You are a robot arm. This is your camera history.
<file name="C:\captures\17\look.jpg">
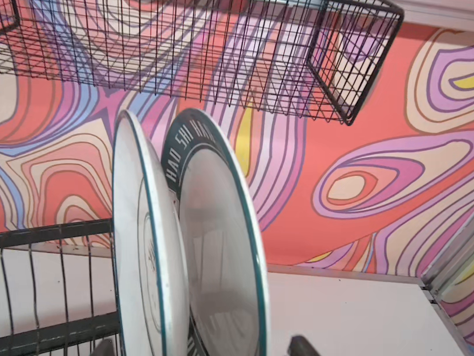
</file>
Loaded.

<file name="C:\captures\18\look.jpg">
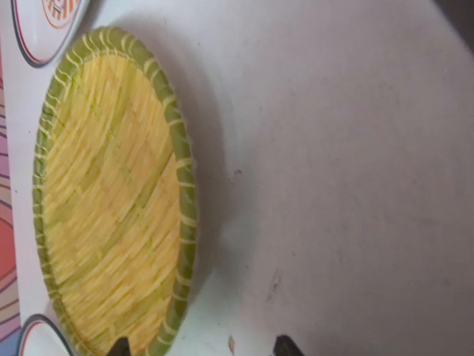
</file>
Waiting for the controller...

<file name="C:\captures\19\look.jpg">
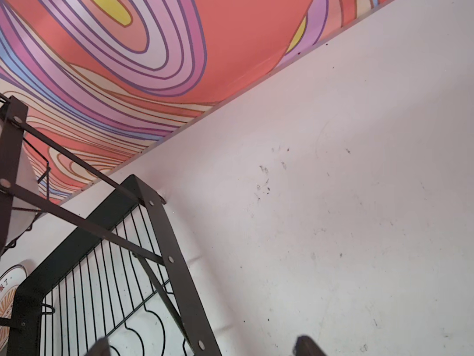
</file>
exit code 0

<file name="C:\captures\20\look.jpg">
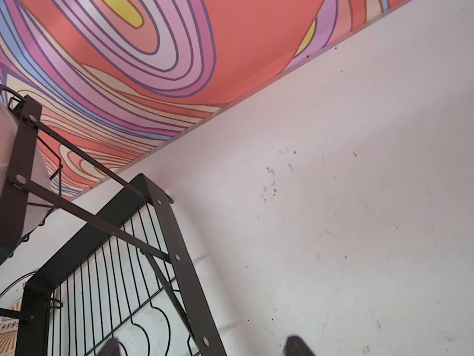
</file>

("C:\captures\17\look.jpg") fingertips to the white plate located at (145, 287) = 13.5 centimetres
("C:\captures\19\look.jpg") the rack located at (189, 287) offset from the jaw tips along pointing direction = 18.0 centimetres
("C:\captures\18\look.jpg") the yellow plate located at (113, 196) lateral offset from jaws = 4.9 centimetres left
